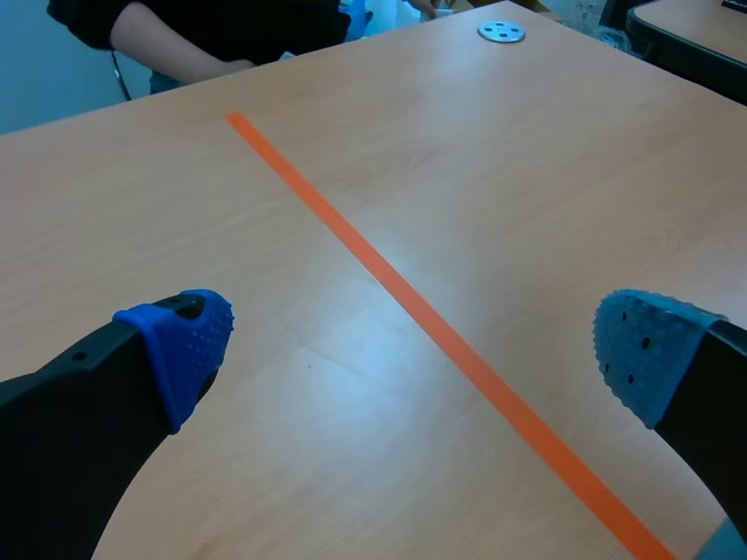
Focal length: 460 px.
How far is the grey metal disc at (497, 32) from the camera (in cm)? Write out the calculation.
Real size: about 7.5 cm
Edge pixels: (479, 32), (524, 32)
Apparent size = 524 - 479 = 45 px
Depth = focal length * real size / apparent size = 460 * 7.5 / 45 = 76.7 cm
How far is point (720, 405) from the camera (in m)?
0.08
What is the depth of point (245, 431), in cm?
30.7
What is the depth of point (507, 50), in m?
0.70
